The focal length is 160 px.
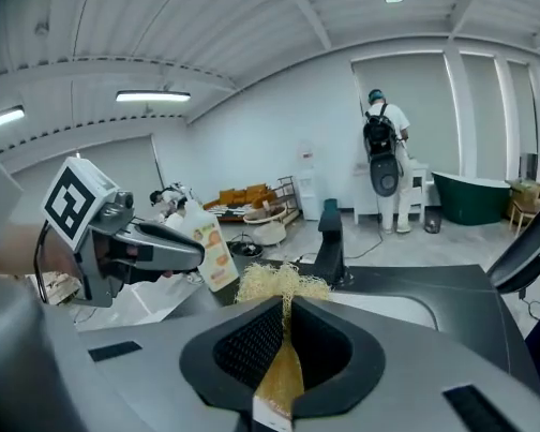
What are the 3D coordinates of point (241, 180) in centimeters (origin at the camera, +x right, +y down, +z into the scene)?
(-62.3, -76.3, 349.2)

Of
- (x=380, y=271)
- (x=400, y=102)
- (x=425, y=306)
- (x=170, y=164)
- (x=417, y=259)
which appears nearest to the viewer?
(x=425, y=306)

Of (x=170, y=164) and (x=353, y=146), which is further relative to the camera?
(x=170, y=164)

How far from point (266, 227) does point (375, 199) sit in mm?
1610

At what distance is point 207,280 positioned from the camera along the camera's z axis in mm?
440

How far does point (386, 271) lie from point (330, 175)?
247.8 centimetres

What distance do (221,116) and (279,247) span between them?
9.721 feet

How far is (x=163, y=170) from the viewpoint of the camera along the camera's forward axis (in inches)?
130.37

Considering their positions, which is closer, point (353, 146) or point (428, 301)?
point (428, 301)

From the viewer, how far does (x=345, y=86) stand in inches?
75.05

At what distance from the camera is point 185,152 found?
3.637 meters

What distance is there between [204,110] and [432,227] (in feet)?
14.966

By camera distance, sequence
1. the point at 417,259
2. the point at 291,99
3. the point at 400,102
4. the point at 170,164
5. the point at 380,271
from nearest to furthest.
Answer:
the point at 380,271
the point at 417,259
the point at 400,102
the point at 291,99
the point at 170,164

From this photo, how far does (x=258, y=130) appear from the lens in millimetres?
2869

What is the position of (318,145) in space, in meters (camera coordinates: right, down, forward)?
(0.783, -1.176, 2.466)

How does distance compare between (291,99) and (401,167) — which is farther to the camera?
(291,99)

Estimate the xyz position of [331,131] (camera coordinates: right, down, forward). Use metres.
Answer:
(0.951, -1.360, 2.285)

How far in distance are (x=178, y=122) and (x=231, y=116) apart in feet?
4.965

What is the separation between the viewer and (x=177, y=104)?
2.788 metres

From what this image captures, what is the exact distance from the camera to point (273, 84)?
2.394 m

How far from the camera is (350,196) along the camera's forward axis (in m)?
2.518

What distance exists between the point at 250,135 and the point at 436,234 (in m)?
3.417

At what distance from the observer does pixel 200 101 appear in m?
2.972
